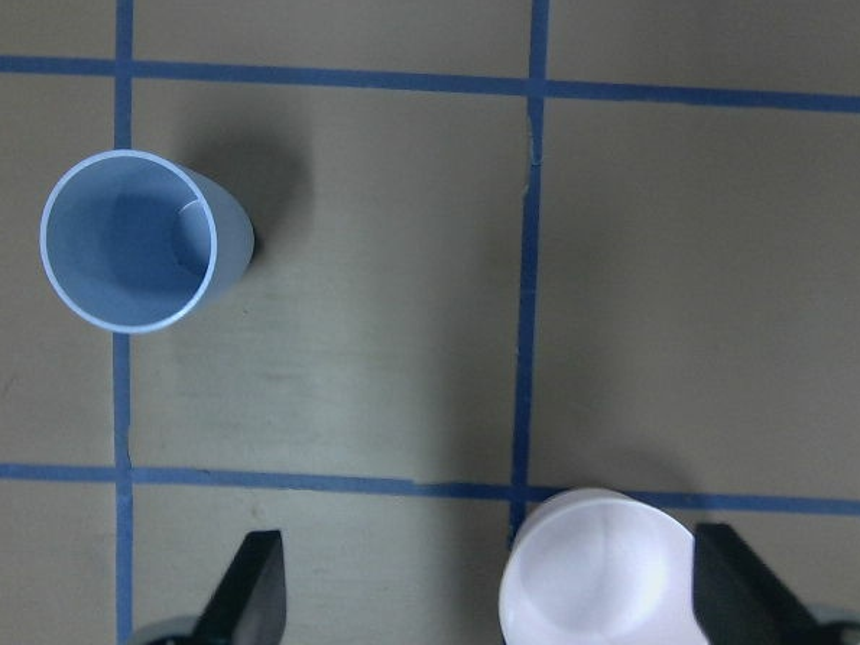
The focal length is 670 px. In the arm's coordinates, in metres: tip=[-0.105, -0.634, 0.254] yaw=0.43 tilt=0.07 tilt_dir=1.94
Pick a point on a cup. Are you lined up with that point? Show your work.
Cup: pixel (143, 240)
Going straight down, the gripper lands at: (454, 378)
Gap right in the picture ≈ -0.172 m
Gap up in the picture ≈ 0.085 m
Picture right, in the arm's axes = (cos(yaw), sin(yaw)) = (cos(0.43), sin(0.43)) = (0.909, 0.417)
Picture up, in the arm's axes = (-sin(yaw), cos(yaw)) = (-0.417, 0.909)
Move = gap right × picture right + gap up × picture up = -0.172 × (0.909, 0.417) + 0.085 × (-0.417, 0.909) = (-0.192, 0.006) m
Target = tip + move = (-0.105, -0.634) + (-0.192, 0.006) = (-0.297, -0.628) m
Distance to move = √((-0.192)² + 0.006²) = 0.192 m
Lined up (within 0.02 m)? 0.192 ≥ 0.02, so no
